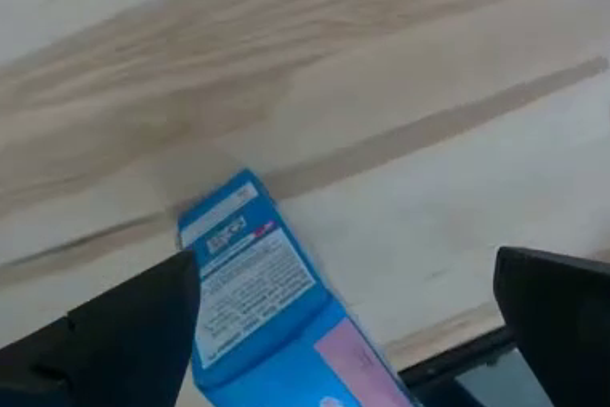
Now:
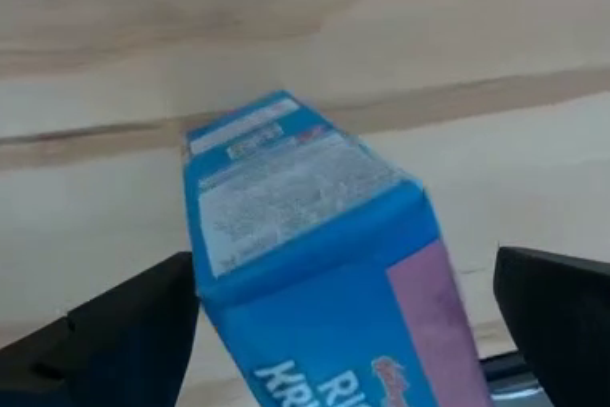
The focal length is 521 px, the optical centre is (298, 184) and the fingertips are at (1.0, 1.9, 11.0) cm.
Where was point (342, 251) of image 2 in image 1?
[282, 340]
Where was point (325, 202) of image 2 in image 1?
[268, 303]
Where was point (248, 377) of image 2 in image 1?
out of view
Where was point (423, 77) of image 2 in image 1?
[361, 131]
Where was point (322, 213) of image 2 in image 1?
[266, 313]
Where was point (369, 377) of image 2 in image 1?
out of view
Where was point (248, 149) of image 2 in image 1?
[222, 243]
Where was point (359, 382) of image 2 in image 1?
out of view
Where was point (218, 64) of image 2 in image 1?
[191, 159]
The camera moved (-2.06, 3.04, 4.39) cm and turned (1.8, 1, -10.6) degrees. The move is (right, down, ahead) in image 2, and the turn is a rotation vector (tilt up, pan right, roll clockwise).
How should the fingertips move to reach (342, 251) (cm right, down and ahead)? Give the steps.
In image 1: (282, 340)
Lens distortion: small
With the camera's turn undone = (282, 340) rotated by (-1.8, -1, 10.6) degrees = (242, 352)
Parallax in y = 352 - 251 = 101 px
Pixels from centre = 352 - 184 = 168 px
Depth = (focal length · move down - pixels from centre · move ahead) / parallax = (521 · 3.04 - 168 · 4.39) / 101 = (1583.84 - 737.52) / 101 = 846.32 / 101 = 8.4 cm
Right of the camera = (x - centre x) · depth / focal length = (342 - 298) · 8.4 / 521 = 0.7 cm
Down from the camera = (y - centre y) · depth / focal length = (251 - 184) · 8.4 / 521 = 1.1 cm
Offset = (right, down, depth) - fingertips = (0.7, 1.1, 8.4) - (1.0, 1.9, 11.0) = (-0.3, -0.8, -2.6) cm
If I closed now, would that point be between the fingertips? maybe
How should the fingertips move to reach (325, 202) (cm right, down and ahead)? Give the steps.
In image 1: (268, 303)
Lens distortion: small
With the camera's turn undone = (268, 303) rotated by (-1.8, -1, 10.6) degrees = (236, 312)
Parallax in y = 312 - 202 = 110 px
Pixels from centre = 312 - 184 = 128 px
Depth = (focal length · move down - pixels from centre · move ahead) / parallax = (521 · 3.04 - 128 · 4.39) / 110 = (1583.84 - 561.92) / 110 = 1021.92 / 110 = 9.3 cm
Right of the camera = (x - centre x) · depth / focal length = (325 - 298) · 9.3 / 521 = 0.5 cm
Down from the camera = (y - centre y) · depth / focal length = (202 - 184) · 9.3 / 521 = 0.3 cm
Offset = (right, down, depth) - fingertips = (0.5, 0.3, 9.3) - (1.0, 1.9, 11.0) = (-0.5, -1.6, -1.7) cm
If I closed now, would that point be between the fingertips? no
